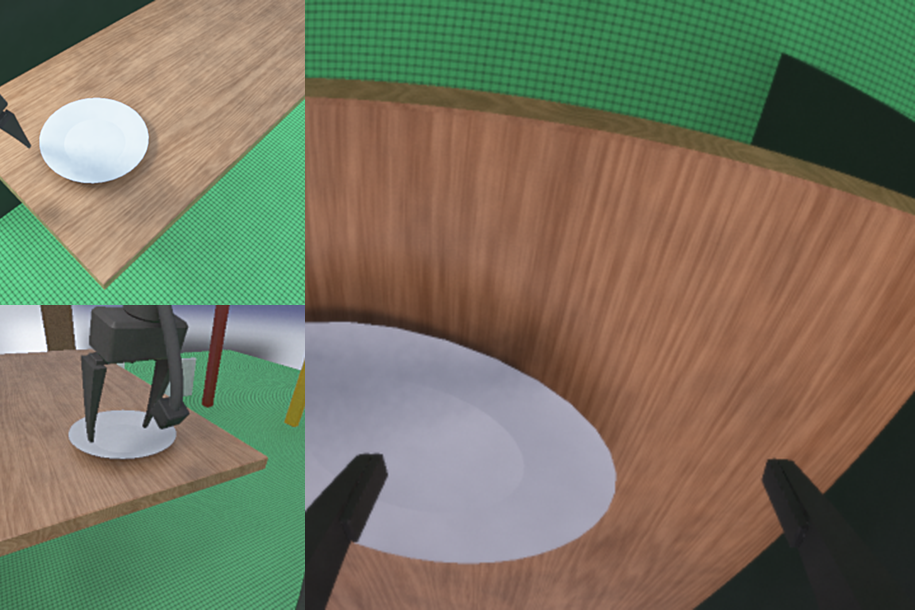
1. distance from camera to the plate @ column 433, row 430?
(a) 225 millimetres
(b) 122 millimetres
a
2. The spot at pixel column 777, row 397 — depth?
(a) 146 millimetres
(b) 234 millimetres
b
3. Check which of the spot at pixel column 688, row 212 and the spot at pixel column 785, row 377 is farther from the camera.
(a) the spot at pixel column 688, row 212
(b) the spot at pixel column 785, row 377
b
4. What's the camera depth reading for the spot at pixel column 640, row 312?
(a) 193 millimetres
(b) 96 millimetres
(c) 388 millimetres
a
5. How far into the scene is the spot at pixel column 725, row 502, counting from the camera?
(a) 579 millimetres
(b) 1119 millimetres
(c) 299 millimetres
c
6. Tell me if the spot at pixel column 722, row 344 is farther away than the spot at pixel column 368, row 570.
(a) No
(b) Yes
a
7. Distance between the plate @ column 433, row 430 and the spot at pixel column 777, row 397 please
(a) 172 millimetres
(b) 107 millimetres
a
